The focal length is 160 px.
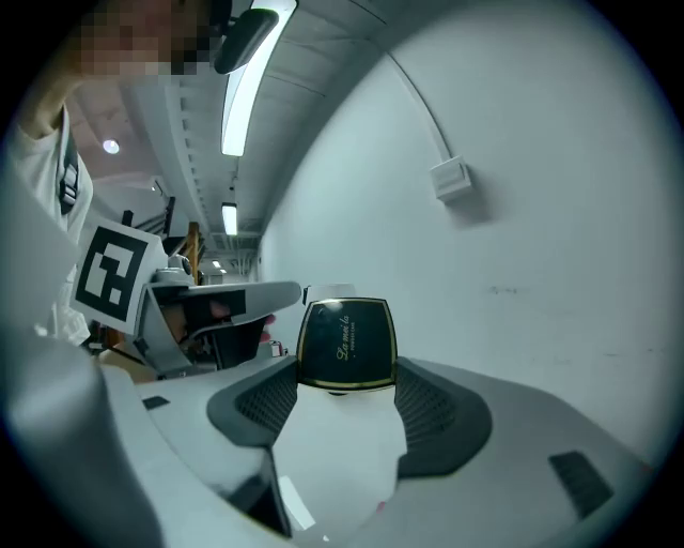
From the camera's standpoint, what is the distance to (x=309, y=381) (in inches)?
3.88

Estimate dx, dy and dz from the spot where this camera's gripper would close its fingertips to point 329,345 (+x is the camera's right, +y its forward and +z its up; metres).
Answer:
(-0.005, -0.001, 0.006)

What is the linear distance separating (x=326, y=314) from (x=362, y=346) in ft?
0.111

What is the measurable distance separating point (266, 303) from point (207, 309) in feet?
0.163

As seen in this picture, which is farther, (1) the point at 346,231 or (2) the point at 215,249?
(2) the point at 215,249

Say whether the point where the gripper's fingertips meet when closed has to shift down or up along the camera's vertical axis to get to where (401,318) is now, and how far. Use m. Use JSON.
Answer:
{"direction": "down", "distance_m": 0.078}

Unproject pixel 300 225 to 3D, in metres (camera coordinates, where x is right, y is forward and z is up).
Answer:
(-0.341, 1.151, 0.385)

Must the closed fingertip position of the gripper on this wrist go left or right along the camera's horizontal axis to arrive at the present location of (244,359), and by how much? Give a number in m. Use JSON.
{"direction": "left", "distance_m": 0.109}

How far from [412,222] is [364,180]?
28.9cm

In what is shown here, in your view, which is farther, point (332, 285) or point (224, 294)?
point (332, 285)

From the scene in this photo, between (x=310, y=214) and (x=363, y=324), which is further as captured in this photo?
(x=310, y=214)

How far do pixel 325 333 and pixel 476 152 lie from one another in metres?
0.484

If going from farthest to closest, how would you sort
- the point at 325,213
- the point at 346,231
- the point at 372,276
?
the point at 325,213, the point at 346,231, the point at 372,276

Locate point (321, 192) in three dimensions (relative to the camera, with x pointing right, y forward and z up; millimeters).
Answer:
(-148, 874, 496)

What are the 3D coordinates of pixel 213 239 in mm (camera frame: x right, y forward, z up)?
(-2757, 2738, 778)

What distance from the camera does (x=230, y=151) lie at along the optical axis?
2.989 feet

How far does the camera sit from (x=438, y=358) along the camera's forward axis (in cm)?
37.7

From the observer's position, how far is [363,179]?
58.3 centimetres

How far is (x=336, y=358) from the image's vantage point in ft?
0.337

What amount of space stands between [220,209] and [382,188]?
9.036 feet

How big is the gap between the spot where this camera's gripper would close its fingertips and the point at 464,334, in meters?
0.375

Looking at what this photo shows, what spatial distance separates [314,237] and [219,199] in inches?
81.58

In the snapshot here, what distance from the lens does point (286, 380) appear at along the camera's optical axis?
3.61 inches

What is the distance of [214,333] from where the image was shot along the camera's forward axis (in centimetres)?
13.4

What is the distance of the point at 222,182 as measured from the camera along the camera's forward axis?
1578 mm

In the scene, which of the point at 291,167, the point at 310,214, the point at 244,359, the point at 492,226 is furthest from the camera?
the point at 291,167

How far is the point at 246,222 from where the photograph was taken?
272.6cm
